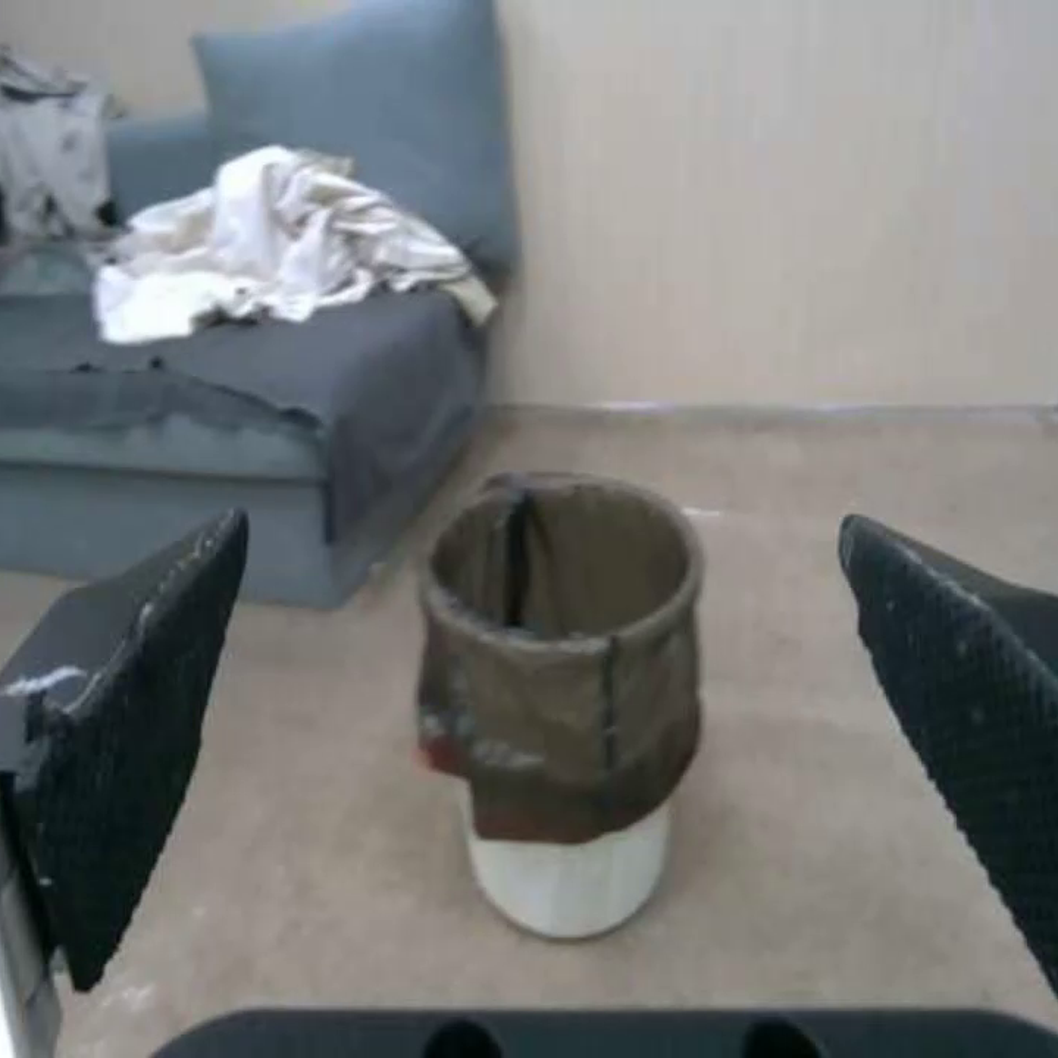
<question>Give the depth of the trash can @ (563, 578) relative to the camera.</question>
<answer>The depth is 75 cm.</answer>
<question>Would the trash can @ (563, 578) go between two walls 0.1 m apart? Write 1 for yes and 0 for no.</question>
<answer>0</answer>
